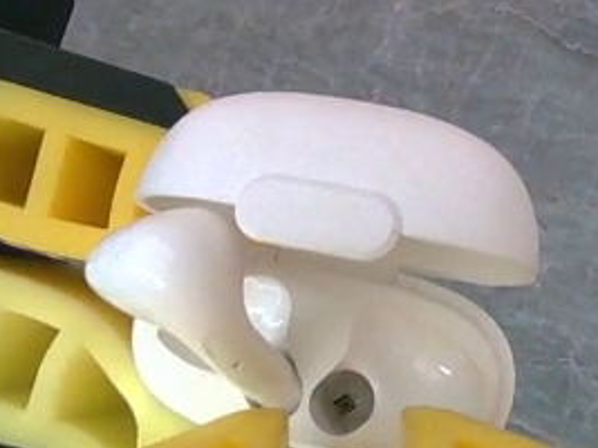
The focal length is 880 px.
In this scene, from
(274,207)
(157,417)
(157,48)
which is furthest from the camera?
(157,48)

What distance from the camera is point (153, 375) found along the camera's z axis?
10.8 centimetres

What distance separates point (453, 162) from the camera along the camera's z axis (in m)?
0.090

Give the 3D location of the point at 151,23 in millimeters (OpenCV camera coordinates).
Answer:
(-102, -138, 596)

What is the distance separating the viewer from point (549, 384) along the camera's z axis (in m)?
0.420

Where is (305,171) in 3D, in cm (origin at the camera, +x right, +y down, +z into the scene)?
(0.1, -0.5, 8.9)

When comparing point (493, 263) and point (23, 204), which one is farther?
point (23, 204)

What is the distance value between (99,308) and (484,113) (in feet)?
1.253

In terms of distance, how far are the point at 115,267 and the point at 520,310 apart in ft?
1.212

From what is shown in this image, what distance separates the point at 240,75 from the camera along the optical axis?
1.800ft

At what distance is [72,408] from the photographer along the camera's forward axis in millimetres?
113

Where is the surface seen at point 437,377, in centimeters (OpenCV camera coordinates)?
(1.6, 1.7, 10.3)

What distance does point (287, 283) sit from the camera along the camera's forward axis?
0.102 metres

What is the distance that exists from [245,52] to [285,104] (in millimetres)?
469

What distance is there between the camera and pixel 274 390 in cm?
9.7

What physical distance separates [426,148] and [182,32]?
1.683ft

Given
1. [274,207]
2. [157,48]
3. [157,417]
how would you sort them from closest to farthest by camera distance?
1. [274,207]
2. [157,417]
3. [157,48]

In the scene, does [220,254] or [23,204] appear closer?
[220,254]

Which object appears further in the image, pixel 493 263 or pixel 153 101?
pixel 153 101

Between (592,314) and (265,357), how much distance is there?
353 millimetres

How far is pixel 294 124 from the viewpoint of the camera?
92 mm

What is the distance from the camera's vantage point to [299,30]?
0.537m
